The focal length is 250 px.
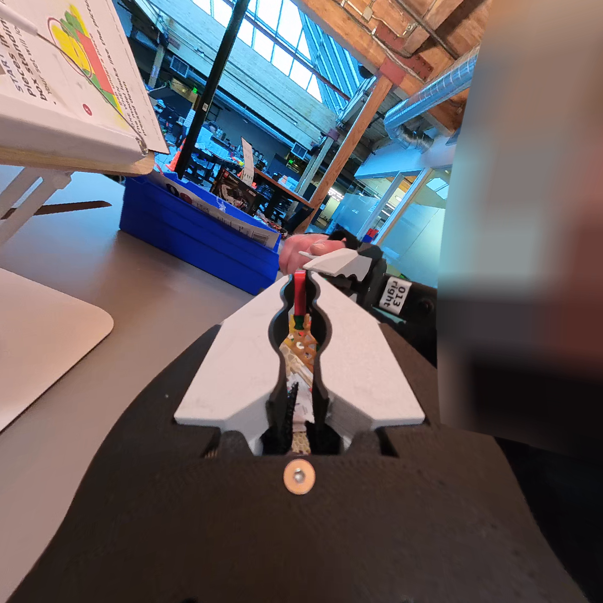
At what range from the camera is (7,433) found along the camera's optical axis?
15.7 cm

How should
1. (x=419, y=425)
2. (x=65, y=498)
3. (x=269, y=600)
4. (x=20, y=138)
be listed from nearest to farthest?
(x=269, y=600) < (x=419, y=425) < (x=20, y=138) < (x=65, y=498)

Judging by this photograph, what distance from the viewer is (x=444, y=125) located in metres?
3.590

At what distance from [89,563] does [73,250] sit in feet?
1.337

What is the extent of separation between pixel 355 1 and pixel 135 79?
179.21 inches

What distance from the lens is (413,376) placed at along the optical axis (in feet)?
0.244

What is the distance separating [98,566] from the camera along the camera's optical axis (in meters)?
0.039

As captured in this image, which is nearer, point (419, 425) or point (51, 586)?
point (51, 586)

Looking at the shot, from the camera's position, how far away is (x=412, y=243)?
3.894 m

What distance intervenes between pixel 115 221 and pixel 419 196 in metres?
4.584

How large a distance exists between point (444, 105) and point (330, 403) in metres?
4.811

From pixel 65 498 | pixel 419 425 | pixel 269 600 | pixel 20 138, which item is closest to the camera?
pixel 269 600

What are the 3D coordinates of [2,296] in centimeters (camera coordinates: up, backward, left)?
(0.5, -22.5, 26.6)

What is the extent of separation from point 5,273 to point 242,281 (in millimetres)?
304

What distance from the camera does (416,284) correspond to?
28.3 centimetres

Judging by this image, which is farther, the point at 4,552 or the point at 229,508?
the point at 4,552

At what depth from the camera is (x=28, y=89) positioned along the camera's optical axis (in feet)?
0.449

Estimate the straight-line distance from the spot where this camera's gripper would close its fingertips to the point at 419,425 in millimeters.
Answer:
105

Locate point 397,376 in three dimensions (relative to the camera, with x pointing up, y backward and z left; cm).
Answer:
(-2.2, -7.4, -2.8)

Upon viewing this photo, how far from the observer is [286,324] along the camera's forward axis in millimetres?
105

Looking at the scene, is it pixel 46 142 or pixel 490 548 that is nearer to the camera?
pixel 490 548

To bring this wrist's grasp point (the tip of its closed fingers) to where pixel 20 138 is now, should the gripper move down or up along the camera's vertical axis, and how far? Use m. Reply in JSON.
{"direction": "up", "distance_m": 0.060}

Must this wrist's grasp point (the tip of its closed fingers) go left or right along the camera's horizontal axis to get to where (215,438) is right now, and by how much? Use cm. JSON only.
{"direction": "left", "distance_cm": 2.0}

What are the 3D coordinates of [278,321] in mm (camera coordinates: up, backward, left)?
(-8, -98, 9)

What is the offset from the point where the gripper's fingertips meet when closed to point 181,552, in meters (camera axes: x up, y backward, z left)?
(-0.056, 0.111, 0.019)

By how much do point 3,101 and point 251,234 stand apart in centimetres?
34.4

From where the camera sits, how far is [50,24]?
0.161m
